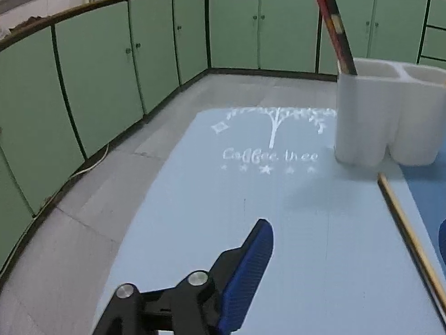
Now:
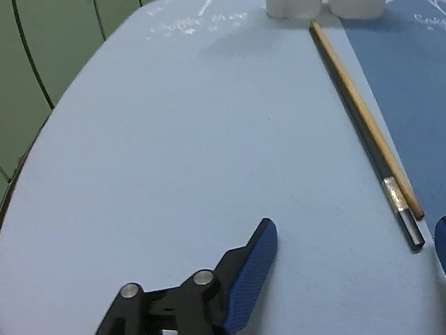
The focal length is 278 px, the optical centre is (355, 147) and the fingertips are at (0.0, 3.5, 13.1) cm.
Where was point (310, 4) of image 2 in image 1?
[377, 154]
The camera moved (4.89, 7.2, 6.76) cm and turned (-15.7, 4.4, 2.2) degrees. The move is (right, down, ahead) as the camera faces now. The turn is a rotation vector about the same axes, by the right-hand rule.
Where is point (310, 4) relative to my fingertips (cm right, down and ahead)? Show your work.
Same point in image 1: (377, 154)
Lens distortion: too large to triangulate
Estimated depth: about 28.0 cm
Right of the camera: about -5.0 cm
Down from the camera: about -16.2 cm
Offset = (right, down, depth) - fingertips = (-5.0, -16.2, 28.0) - (0.0, 3.5, 13.1) = (-5.0, -19.7, 14.9) cm
Would closing now pinch that exact spot? no
